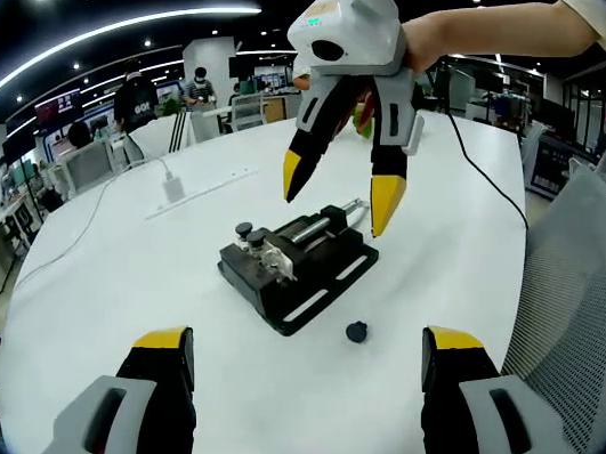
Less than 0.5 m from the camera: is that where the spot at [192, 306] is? yep
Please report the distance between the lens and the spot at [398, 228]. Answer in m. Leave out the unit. 0.328
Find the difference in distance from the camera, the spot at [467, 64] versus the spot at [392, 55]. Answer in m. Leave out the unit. 3.502
